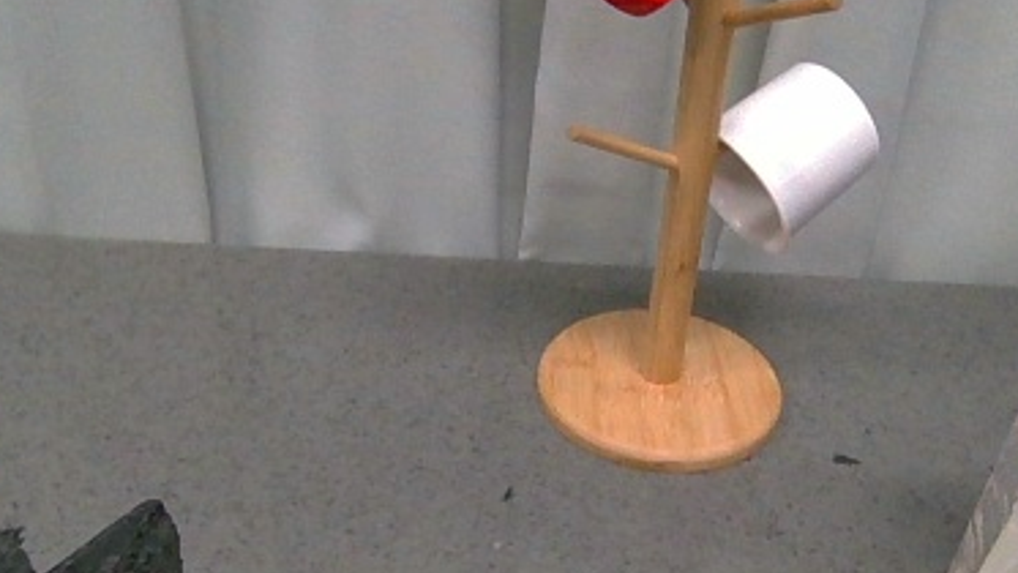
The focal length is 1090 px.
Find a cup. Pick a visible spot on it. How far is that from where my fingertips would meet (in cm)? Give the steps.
Where the fingertips would meet: at (636, 544), depth ≈ 10.2 cm
Cup: at (803, 137), depth ≈ 50.5 cm
Forward = object depth - fingertip depth = 50.5 - 10.2 = 40.3 cm
Right of the fingertips ≈ 11.8 cm
Down from the fingertips ≈ -11.5 cm
Distance = sqrt(forward^2 + right^2 + down^2) = sqrt(40.3^2 + 11.8^2 + (-11.5)^2) = 43.5 cm
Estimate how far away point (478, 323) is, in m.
0.642
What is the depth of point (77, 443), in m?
0.533
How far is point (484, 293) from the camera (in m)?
0.668
